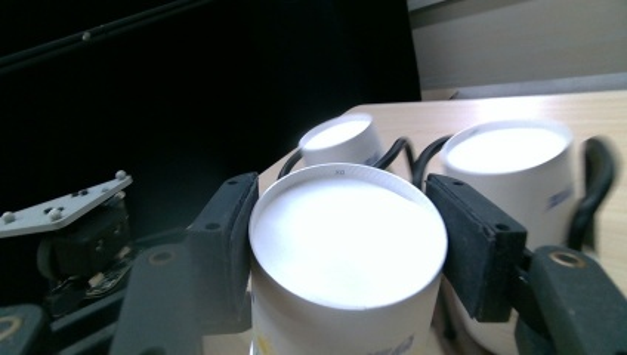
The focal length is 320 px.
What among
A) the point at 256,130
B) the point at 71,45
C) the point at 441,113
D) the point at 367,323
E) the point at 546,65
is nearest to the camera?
the point at 367,323

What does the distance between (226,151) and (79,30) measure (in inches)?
21.57

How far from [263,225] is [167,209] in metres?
1.10

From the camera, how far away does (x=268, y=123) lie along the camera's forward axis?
1.21m

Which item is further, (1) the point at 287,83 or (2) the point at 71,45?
(1) the point at 287,83

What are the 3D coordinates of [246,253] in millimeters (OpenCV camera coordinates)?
(-17, 20, 83)

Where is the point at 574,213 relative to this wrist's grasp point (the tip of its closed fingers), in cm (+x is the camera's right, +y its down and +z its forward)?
(8.8, 0.7, 0.6)

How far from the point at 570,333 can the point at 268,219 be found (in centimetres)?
6.7

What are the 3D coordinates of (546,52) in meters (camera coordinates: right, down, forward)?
(0.939, -0.501, 1.283)

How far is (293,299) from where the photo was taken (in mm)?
71

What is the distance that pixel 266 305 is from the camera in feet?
0.26

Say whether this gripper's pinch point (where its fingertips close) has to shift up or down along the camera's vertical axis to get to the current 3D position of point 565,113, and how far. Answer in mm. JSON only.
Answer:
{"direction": "up", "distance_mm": 86}

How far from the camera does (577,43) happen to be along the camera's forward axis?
3.948ft

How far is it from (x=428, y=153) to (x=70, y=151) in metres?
1.08

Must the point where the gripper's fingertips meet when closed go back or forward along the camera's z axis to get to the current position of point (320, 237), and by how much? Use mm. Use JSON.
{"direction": "back", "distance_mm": 28}

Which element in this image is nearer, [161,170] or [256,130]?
[161,170]

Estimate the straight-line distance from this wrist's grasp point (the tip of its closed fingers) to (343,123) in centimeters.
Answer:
13.0

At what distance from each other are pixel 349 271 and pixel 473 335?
0.17 m

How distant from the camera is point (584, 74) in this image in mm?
1243

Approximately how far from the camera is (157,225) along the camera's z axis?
3.496 feet

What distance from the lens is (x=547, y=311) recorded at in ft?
0.19

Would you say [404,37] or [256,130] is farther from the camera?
[404,37]

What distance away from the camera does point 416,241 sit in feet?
0.27

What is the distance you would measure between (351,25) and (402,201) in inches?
51.80

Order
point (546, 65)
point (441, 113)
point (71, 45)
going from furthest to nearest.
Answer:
point (546, 65)
point (71, 45)
point (441, 113)

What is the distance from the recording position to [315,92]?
49.50 inches

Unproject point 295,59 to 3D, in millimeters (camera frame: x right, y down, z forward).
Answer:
(-66, -435, 1192)
